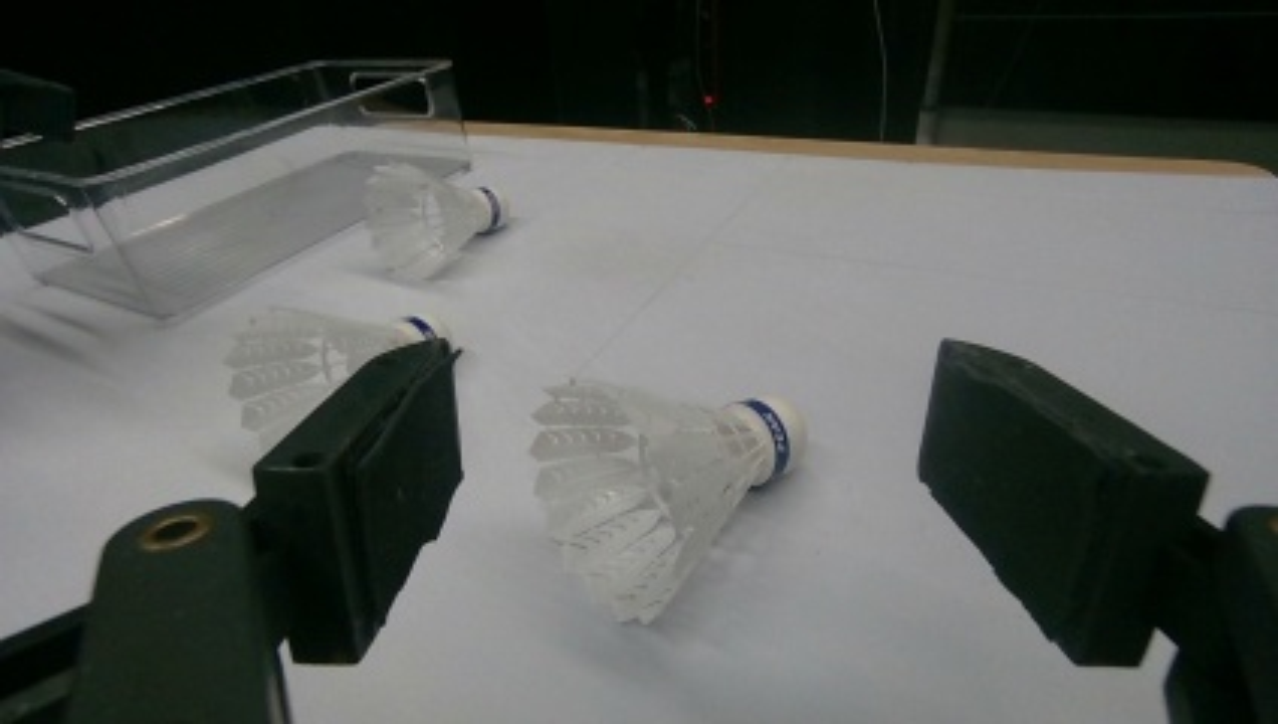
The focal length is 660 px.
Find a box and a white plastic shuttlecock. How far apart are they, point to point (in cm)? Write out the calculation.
Box: at (200, 182), depth: about 33.1 cm
White plastic shuttlecock: at (628, 532), depth: about 19.6 cm
Offset in the image plane: about 26.2 cm
Depth offset = 33.1 - 19.6 = 13.5 cm
Distance = sqrt(offset in the image plane^2 + depth offset^2) = sqrt(26.2^2 + 13.5^2) = 29.5 cm
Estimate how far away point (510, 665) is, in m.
0.165
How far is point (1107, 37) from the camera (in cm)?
112.0
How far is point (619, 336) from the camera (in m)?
0.287
